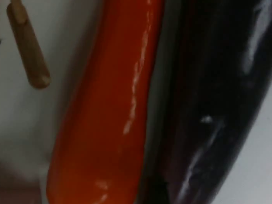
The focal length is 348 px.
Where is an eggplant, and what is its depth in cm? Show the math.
Location: (218, 87)
Edges: (169, 100), (254, 122)
Apparent span = √((254 - 169)² + (122 - 100)²) = 88 px
Actual span ≈ 3.6 cm
Distance = focal length × actual span / apparent span = 348 × 3.6 / 88 = 14.2 cm
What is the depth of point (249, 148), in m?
0.172
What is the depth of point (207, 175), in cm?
14.7
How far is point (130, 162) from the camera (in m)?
0.149
